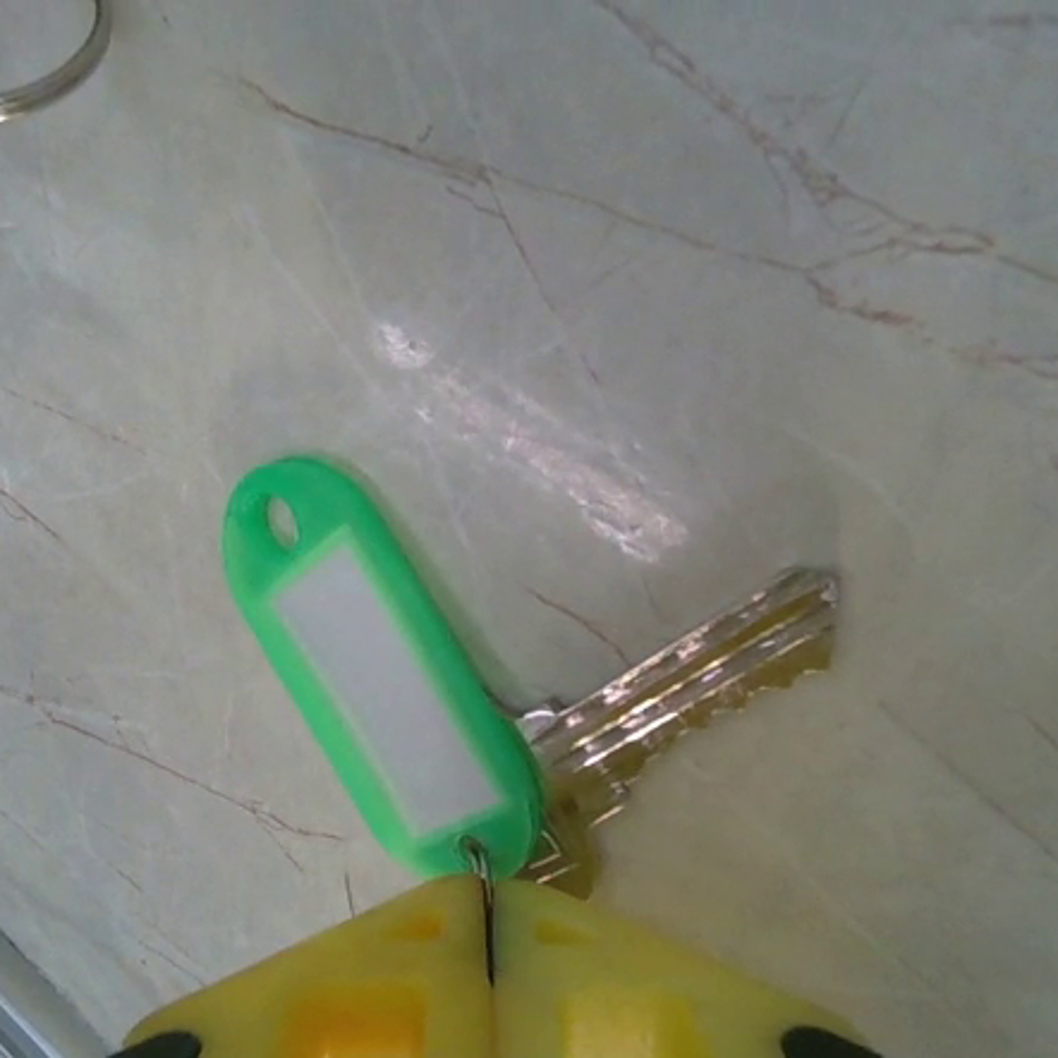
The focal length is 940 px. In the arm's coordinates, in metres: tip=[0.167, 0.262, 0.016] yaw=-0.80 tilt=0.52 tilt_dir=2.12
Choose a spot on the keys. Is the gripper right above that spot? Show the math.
Keys: pixel (702, 678)
Going straight down, the gripper lands at: (525, 886)
Error right in the image: about 0.017 m
Error up in the image: about 0.029 m
Image right, in the arm's axes = (cos(yaw), sin(yaw)) = (cos(-0.80), sin(-0.80)) = (0.697, -0.717)
Image up, in the arm's axes = (-sin(yaw), cos(yaw)) = (0.717, 0.697)
Move = error right * image right + error up * image up = 0.017 * (0.697, -0.717) + 0.029 * (0.717, 0.697) = (0.033, 0.008) m
Goal = tip + move = (0.167, 0.262) + (0.033, 0.008) = (0.200, 0.270) m
Distance to move = sqrt(0.033^2 + 0.008^2) = 0.034 m
Lined up (within 0.02 m)? 0.034 >= 0.02, so no
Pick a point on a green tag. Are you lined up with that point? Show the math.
Green tag: pixel (379, 695)
Going straight down, the gripper lands at: (525, 886)
Error right in the image: about -0.015 m
Error up in the image: about 0.020 m
Image right, in the arm's axes = (cos(yaw), sin(yaw)) = (cos(-0.80), sin(-0.80)) = (0.697, -0.717)
Image up, in the arm's axes = (-sin(yaw), cos(yaw)) = (0.717, 0.697)
Move = error right * image right + error up * image up = -0.015 * (0.697, -0.717) + 0.020 * (0.717, 0.697) = (0.004, 0.025) m
Goal = tip + move = (0.167, 0.262) + (0.004, 0.025) = (0.171, 0.287) m
Distance to move = sqrt(0.004^2 + 0.025^2) = 0.025 m
Lined up (within 0.02 m)? 0.025 >= 0.02, so no
